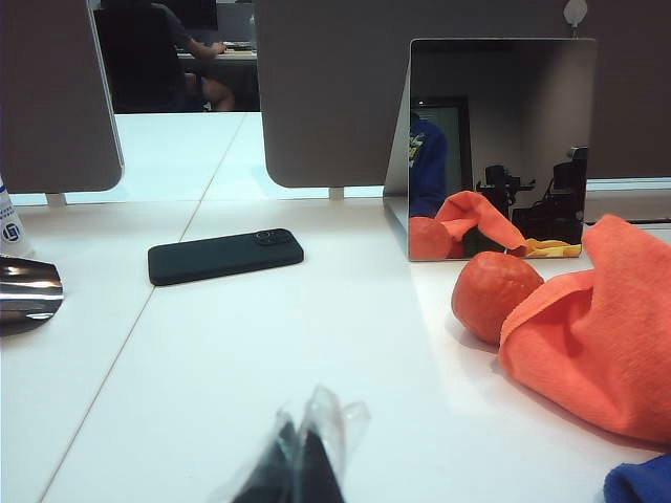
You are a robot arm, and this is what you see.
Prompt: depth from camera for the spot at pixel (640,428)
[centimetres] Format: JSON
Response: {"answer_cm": 29.1}

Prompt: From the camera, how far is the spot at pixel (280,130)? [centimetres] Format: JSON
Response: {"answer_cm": 65.8}

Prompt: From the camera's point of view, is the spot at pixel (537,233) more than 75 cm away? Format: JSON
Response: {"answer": false}

